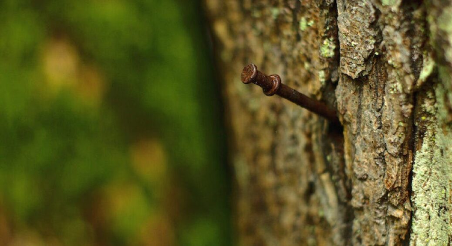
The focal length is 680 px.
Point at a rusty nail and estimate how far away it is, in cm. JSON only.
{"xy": [286, 92], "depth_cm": 26.9}
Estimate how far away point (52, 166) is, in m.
0.349
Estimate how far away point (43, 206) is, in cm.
34.9
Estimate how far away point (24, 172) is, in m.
0.348
